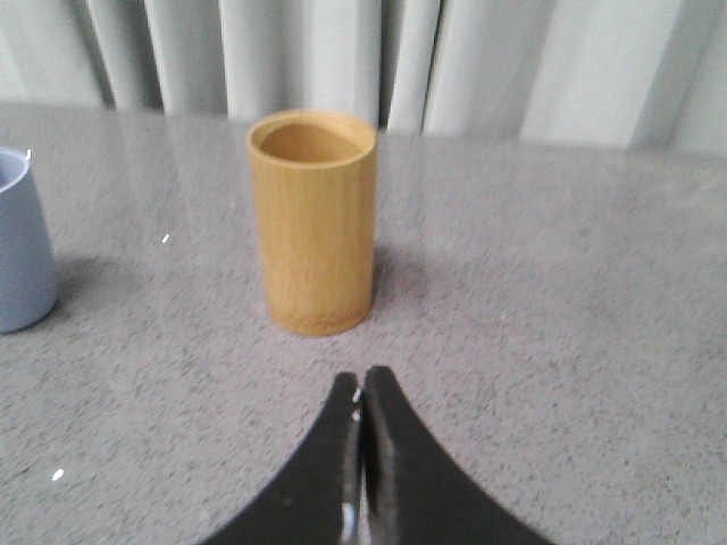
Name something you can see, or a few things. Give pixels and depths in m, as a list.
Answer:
- bamboo holder (315,218): 0.328 m

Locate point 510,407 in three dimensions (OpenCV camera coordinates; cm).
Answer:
(9.0, 8.8, 33.6)

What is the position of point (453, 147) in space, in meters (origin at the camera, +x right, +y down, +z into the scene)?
(0.107, -0.128, 0.638)

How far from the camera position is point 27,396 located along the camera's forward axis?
336 millimetres

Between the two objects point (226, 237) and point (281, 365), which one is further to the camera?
point (226, 237)

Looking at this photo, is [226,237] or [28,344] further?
[226,237]

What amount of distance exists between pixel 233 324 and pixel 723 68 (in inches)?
23.14

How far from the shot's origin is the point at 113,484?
11.47 inches

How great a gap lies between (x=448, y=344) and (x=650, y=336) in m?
0.141

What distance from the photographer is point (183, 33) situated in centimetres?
66.4

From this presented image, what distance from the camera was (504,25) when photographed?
0.604 metres

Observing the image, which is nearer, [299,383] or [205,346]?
[299,383]

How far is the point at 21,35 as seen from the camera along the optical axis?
667 mm

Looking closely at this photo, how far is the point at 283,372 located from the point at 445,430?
0.350 feet

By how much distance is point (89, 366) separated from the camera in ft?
1.174

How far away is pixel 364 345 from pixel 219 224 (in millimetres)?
199

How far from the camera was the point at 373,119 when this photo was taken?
26.61 inches

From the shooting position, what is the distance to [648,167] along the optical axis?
604 millimetres
